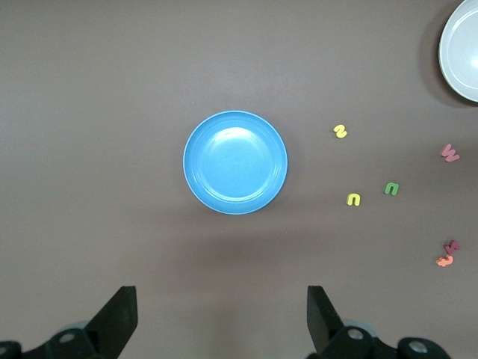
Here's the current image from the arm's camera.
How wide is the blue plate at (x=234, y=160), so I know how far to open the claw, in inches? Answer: Looks like 7.7 in.
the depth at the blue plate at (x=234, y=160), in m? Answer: The depth is 0.565 m.
